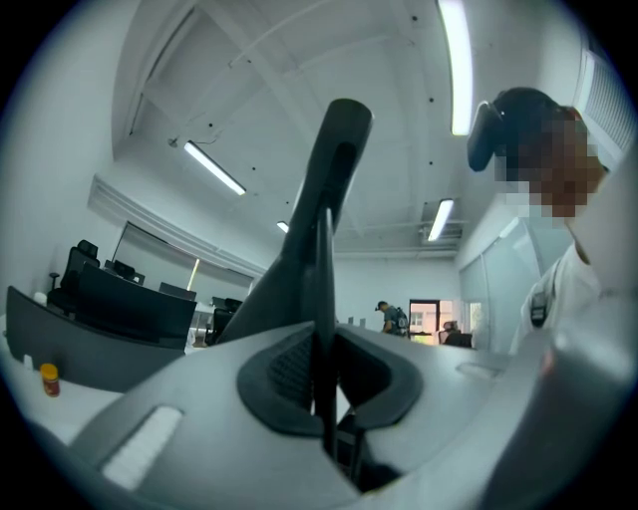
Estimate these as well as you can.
**Measure the straight-line distance from the spot at (253, 375) to the spot at (254, 343). I need it in cm. Reply in plain English.**
I'd say 2.3 centimetres.

**dist the spot at (427, 361) to the spot at (326, 322)? I need it in cm. Reply in plain English.**
I'd say 6.1 centimetres.

**I'd like the distance from the camera to the spot at (427, 361). I need it in cm. Reply in plain English.**
4.9 centimetres, roughly.

**Can you tell if the spot at (354, 344) is more than 10 centimetres away from the camera? True or false?**
false

**hey which is further back, the spot at (254, 343) or the spot at (326, 322)
Reply in plain English.**
The spot at (326, 322) is more distant.

**Is the spot at (434, 369) less than 10 centimetres away from where the picture was taken? True or false?**
true

**Compute the depth of the spot at (253, 375) in camera coordinates. I need it in cm. Reply in plain English.**
Roughly 4.7 centimetres.

**Depth estimate for the spot at (291, 366), please. I need it in cm. Reply in plain English.**
It's roughly 6.9 centimetres from the lens.

